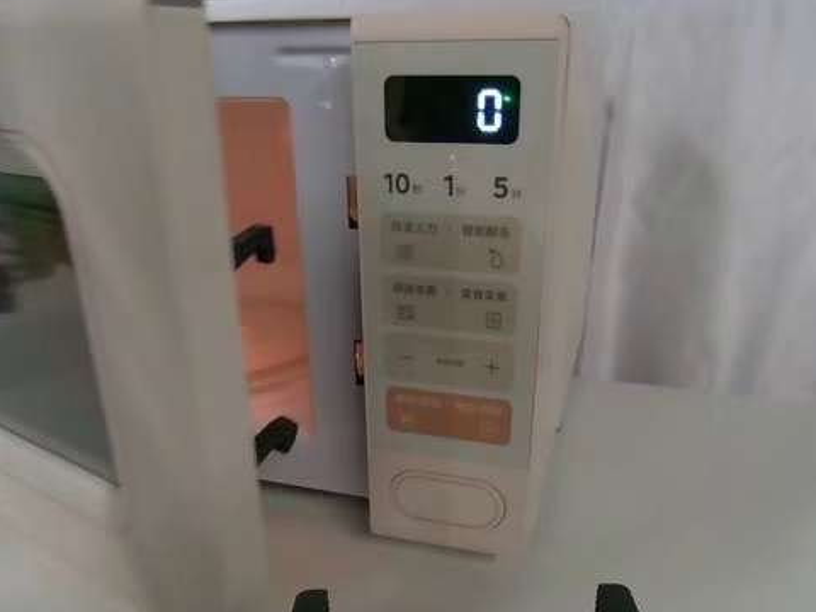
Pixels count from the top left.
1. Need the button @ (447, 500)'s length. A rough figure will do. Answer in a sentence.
The longest side of the button @ (447, 500) is approximately 6 cm.
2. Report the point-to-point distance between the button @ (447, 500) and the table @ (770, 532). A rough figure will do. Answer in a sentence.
The button @ (447, 500) and the table @ (770, 532) sit about 19 cm from each other.
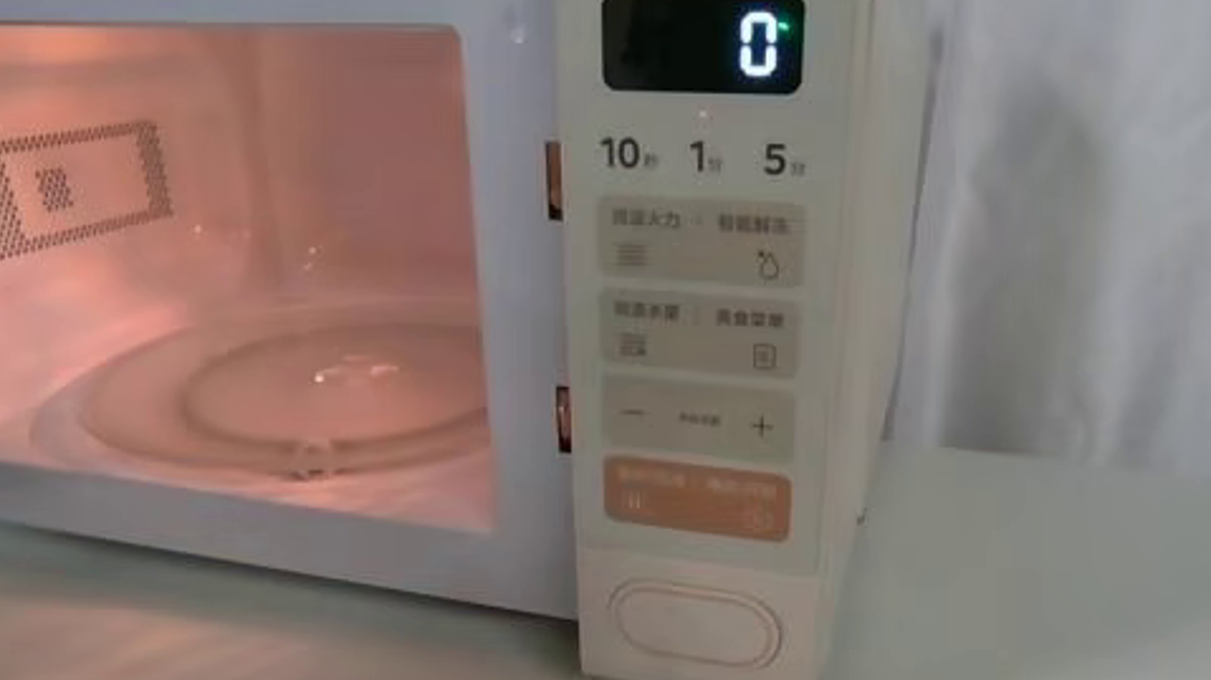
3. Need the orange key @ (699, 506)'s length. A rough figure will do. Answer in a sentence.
The longest side of the orange key @ (699, 506) is approximately 6 cm.
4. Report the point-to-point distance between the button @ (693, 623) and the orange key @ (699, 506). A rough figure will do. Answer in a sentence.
The button @ (693, 623) and the orange key @ (699, 506) sit about 4 cm from each other.
